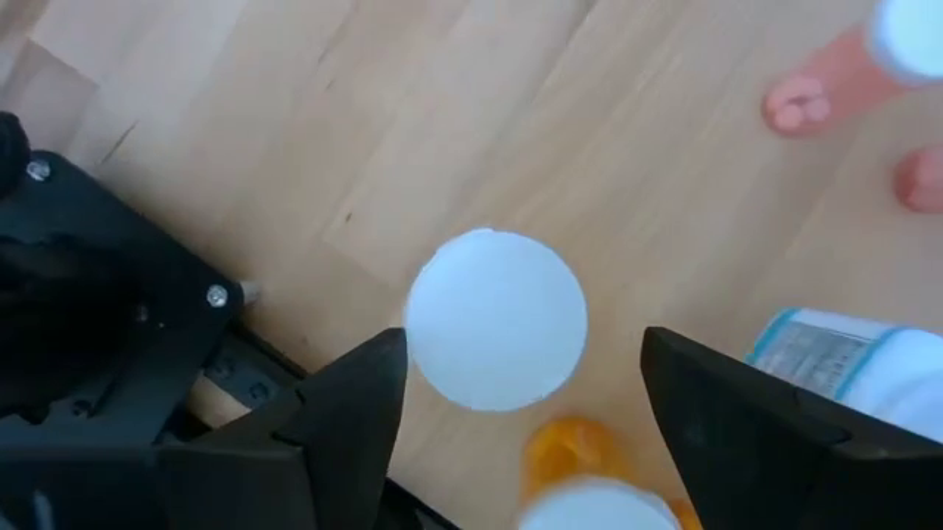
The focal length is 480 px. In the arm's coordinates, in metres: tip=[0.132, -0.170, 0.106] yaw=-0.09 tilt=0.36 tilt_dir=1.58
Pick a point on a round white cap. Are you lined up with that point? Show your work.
Round white cap: pixel (495, 304)
Going straight down, the gripper lands at: (518, 346)
Error right in the picture ≈ -0.006 m
Error up in the picture ≈ 0.011 m
Picture right, in the arm's axes = (cos(yaw), sin(yaw)) = (cos(-0.09), sin(-0.09)) = (0.996, -0.090)
Picture up, in the arm's axes = (-sin(yaw), cos(yaw)) = (0.090, 0.996)
Move = error right × picture right + error up × picture up = -0.006 × (0.996, -0.090) + 0.011 × (0.090, 0.996) = (-0.005, 0.011) m
New position = tip + move = (0.132, -0.170) + (-0.005, 0.011) = (0.127, -0.159) m
Length of the move = √((-0.005)² + 0.011²) = 0.012 m
Lined up (within 0.02 m)? 0.012 < 0.02, so yes
